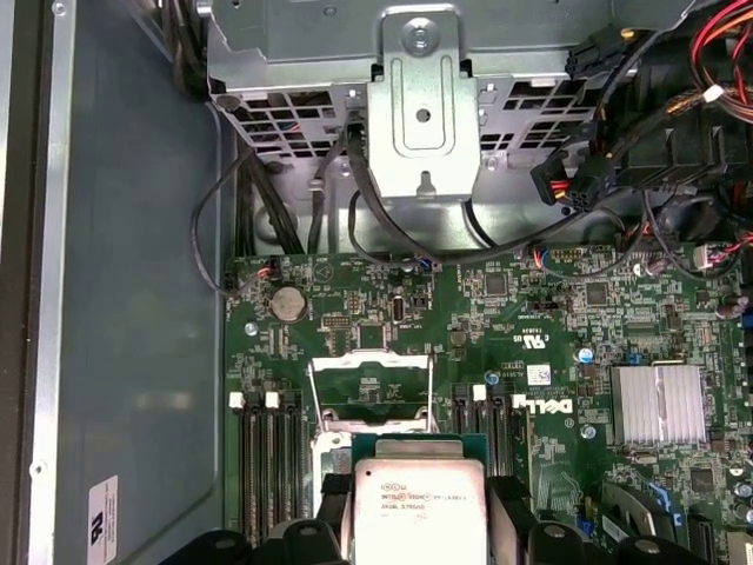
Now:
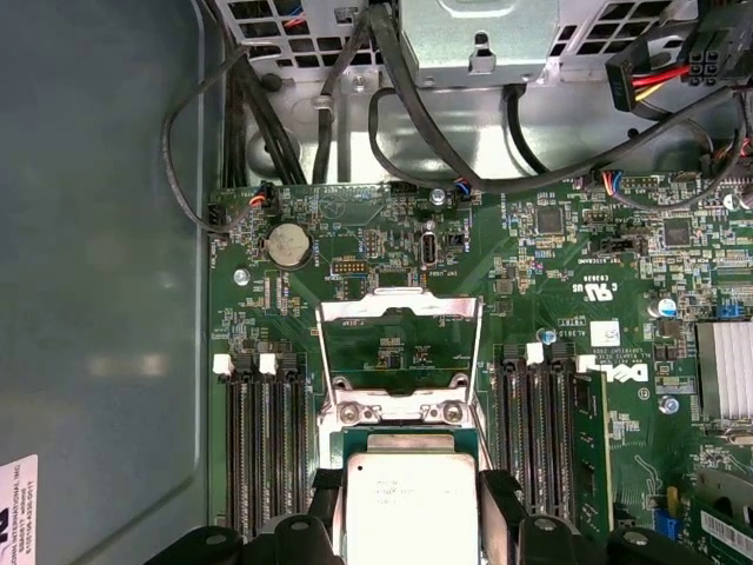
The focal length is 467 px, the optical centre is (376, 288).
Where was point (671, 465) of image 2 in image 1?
[590, 479]
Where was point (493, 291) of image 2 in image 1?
[450, 340]
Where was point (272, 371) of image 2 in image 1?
[275, 405]
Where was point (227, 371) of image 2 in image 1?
[240, 405]
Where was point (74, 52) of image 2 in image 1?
[138, 192]
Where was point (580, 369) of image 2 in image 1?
[514, 405]
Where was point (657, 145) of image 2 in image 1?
[584, 220]
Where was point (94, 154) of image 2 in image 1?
[149, 259]
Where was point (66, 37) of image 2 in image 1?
[134, 184]
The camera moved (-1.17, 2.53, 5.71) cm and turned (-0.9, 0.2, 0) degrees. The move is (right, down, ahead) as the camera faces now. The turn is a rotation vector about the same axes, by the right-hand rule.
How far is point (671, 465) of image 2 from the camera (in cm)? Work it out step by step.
In image 1: (590, 479)
Lens distortion: small
With the camera's turn undone = (590, 479) rotated by (0.9, -0.2, 0) degrees = (587, 470)
Parallax in x = 587 - 671 = -84 px
Pixels from centre = 587 - 376 = 211 px
Depth = (focal length * move right - pixels from centre * move ahead) / parallax = (467 * (-1.17) - 211 * 5.71) / (-84) = (-546.39 - 1204.81) / (-84) = -1751.2 / (-84) = 20.8 cm
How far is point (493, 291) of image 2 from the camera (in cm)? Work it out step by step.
In image 1: (450, 340)
Lens distortion: small
With the camera's turn undone = (450, 340) rotated by (0.9, -0.2, 0) degrees = (448, 333)
Parallax in x = 448 - 493 = -45 px
Pixels from centre = 448 - 376 = 72 px
Depth = (focal length * move right - pixels from centre * move ahead) / parallax = (467 * (-1.17) - 72 * 5.71) / (-45) = (-546.39 - 411.12) / (-45) = -957.51 / (-45) = 21.3 cm
